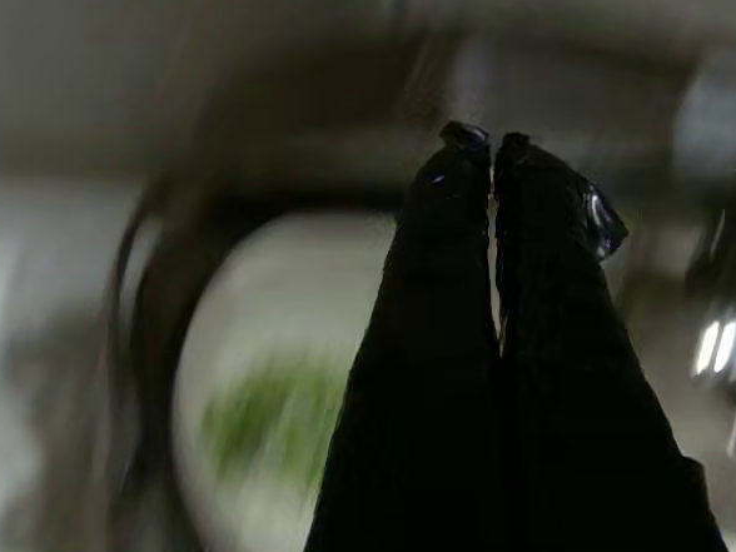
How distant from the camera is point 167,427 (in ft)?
1.345

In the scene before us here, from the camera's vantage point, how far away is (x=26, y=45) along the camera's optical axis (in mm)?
494

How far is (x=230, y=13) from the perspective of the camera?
1.670 feet

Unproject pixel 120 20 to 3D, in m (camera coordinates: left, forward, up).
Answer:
(0.150, 0.495, 0.157)

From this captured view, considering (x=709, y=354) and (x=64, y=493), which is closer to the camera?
(x=64, y=493)

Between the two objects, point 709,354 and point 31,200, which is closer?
point 31,200

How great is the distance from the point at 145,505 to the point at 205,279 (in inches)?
4.96

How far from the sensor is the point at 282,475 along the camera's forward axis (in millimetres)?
540

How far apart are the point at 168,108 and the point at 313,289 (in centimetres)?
16.9

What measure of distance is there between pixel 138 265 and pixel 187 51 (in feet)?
0.515

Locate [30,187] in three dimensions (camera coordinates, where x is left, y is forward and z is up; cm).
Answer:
(24.7, 60.6, 6.6)

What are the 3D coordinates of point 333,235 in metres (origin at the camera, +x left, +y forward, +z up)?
(0.021, 0.520, 0.027)

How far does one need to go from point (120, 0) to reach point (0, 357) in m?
0.248

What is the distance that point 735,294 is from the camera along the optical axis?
850mm

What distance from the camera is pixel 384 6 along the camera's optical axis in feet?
1.750

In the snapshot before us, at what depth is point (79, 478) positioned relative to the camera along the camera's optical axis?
1.772ft

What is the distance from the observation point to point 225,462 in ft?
1.711

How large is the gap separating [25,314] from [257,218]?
192mm

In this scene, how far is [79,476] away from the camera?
1.774 ft

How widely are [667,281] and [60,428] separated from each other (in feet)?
1.955

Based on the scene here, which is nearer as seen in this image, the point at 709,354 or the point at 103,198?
the point at 103,198
